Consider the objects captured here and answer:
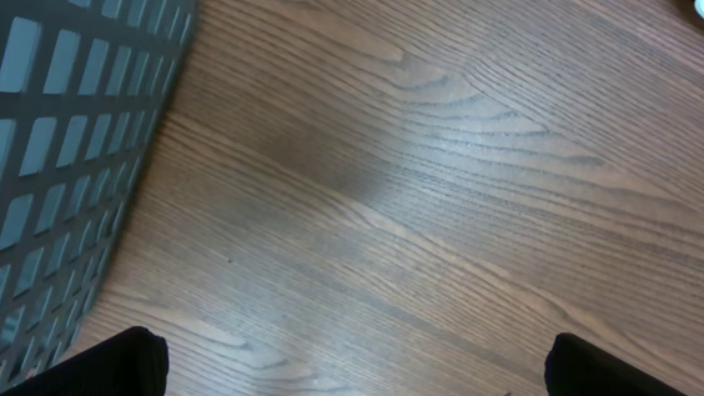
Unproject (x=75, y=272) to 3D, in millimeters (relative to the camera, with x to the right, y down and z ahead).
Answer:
(-182, 49, 264)

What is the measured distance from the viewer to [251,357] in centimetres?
36.9

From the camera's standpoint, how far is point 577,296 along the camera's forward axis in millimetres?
355

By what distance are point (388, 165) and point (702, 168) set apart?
26.0cm

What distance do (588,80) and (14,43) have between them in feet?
1.16

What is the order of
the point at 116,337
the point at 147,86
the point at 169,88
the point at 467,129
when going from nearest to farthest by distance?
the point at 116,337 → the point at 147,86 → the point at 169,88 → the point at 467,129

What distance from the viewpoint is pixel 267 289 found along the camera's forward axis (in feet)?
1.17

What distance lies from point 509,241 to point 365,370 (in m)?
0.17

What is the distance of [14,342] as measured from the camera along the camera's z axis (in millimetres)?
219

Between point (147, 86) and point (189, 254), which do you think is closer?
point (147, 86)

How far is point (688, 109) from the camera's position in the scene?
323mm

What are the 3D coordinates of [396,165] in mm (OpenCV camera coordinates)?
(36, -26, 333)

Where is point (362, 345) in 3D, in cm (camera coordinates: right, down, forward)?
(1.0, 13.4, 36.5)

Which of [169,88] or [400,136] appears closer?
[169,88]

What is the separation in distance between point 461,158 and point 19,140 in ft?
0.92

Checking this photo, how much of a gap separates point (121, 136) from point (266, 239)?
14.1cm

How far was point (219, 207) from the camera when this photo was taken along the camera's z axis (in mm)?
341

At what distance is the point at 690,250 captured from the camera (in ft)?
1.14

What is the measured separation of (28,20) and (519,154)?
1.030 ft

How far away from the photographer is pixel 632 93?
0.32 m

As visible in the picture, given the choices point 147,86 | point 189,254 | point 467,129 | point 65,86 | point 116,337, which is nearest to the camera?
point 116,337

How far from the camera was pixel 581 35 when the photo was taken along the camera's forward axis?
313mm

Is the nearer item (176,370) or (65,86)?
(65,86)
